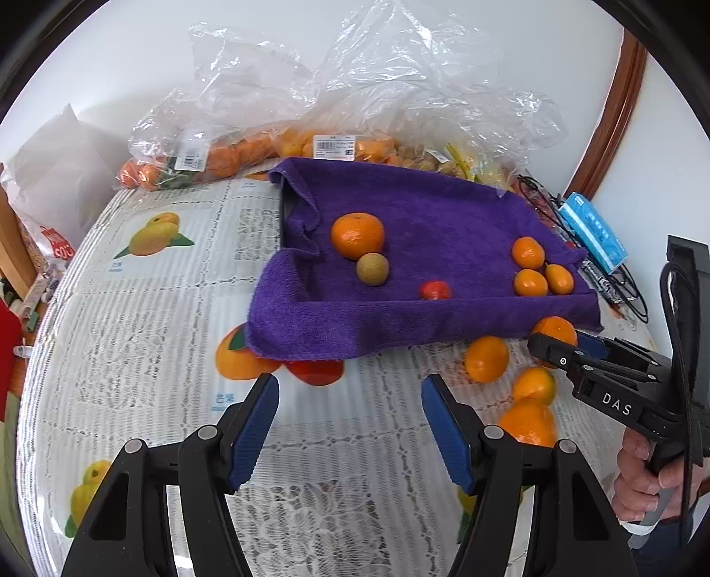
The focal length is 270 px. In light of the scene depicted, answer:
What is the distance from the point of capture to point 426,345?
18.9 cm

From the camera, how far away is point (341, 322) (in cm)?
14.7

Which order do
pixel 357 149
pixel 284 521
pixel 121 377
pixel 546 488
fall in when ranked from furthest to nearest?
pixel 357 149
pixel 121 377
pixel 284 521
pixel 546 488

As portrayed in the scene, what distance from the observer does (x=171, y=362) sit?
14.5cm

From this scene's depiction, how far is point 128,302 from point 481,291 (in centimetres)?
30.1

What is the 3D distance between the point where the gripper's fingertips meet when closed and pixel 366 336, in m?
0.032

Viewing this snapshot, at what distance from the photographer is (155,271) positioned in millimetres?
184

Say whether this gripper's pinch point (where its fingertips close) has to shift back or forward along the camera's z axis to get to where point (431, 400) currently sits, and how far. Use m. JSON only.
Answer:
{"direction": "back", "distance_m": 0.030}

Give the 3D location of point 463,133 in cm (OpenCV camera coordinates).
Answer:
(14.8, -23.0, 28.3)

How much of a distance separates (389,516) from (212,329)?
0.157 metres

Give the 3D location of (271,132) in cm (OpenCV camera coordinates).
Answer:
(-10.1, -22.3, 28.5)

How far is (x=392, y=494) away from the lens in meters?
0.123

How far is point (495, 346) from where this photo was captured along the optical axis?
0.164m

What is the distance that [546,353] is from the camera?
0.158m

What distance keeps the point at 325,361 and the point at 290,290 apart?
5.0 centimetres

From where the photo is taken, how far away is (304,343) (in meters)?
0.154

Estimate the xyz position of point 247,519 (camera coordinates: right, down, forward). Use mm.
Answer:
(-53, 107, 101)

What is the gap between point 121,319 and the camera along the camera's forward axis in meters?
0.152

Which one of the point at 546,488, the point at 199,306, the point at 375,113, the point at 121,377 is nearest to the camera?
the point at 546,488

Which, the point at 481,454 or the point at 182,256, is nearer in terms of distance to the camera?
the point at 481,454

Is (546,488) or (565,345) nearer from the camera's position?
(546,488)

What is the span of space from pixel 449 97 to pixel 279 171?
222 millimetres

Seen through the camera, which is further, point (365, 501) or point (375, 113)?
point (375, 113)

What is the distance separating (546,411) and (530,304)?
0.091 m

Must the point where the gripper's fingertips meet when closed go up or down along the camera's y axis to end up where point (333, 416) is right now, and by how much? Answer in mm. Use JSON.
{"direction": "down", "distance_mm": 27}

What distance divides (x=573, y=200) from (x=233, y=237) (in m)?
0.538

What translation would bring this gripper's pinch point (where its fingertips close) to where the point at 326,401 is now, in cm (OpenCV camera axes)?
(-1.4, 1.9, 2.1)
